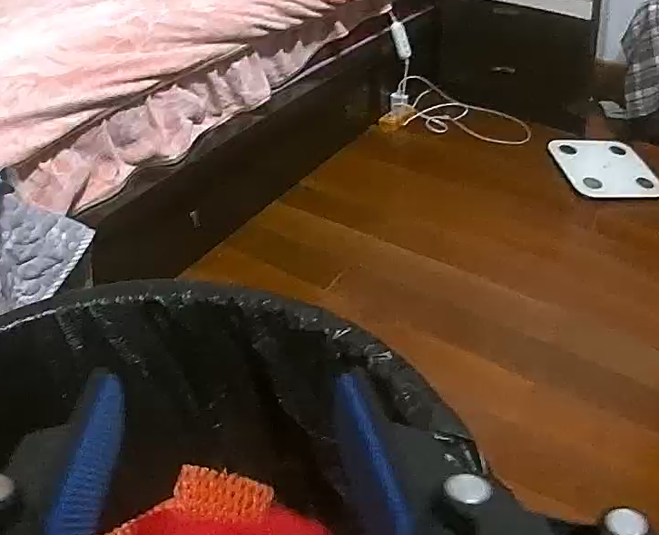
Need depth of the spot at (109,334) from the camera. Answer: 324 mm.
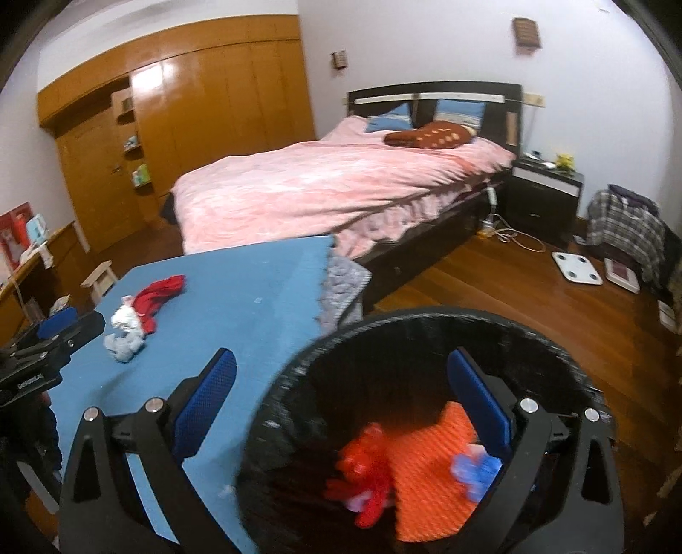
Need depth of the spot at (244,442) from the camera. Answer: 182 mm.
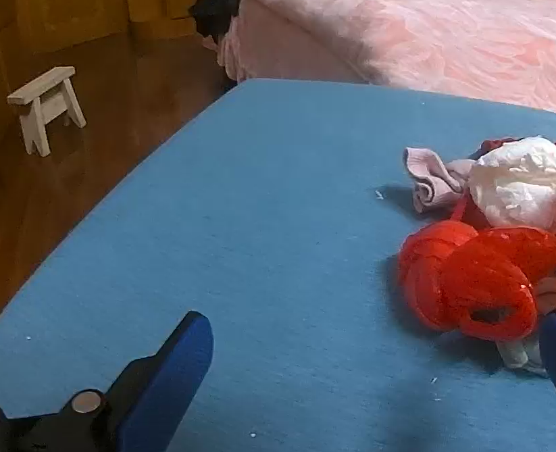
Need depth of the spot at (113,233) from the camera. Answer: 268 mm.
